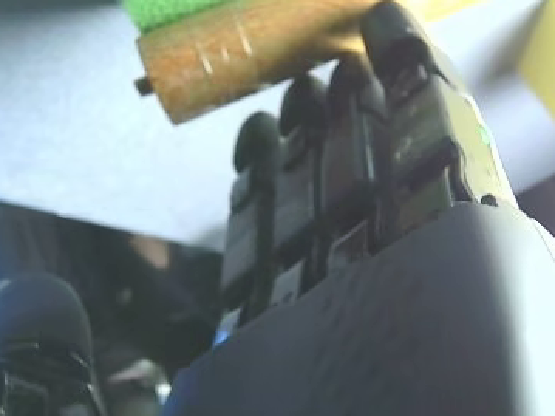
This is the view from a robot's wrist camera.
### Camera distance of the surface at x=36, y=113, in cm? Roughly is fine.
27 cm

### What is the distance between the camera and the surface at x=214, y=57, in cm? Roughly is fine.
16 cm

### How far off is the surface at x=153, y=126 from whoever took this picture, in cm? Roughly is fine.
32 cm

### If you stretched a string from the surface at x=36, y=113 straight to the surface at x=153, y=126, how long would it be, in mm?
72 mm

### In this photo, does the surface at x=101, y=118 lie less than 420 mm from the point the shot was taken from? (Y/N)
Y

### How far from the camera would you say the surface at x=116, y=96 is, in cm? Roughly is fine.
29 cm

